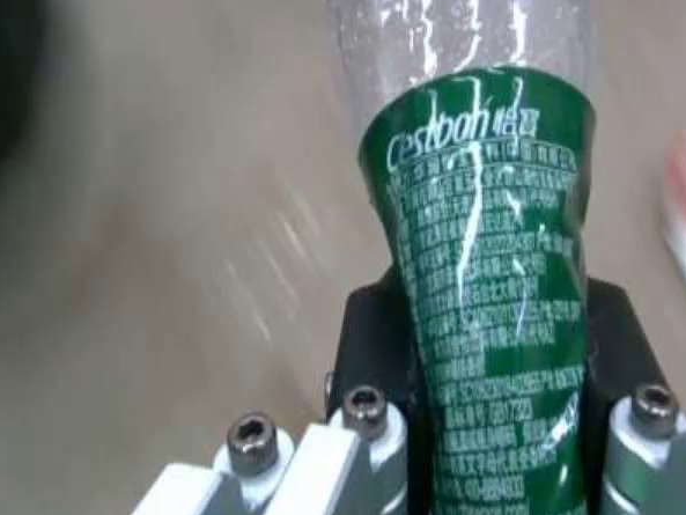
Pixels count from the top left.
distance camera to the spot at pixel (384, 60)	4.3 inches.
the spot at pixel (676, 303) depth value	16.4 inches.
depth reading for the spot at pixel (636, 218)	18.0 inches.
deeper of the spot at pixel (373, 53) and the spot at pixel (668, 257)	The spot at pixel (668, 257).
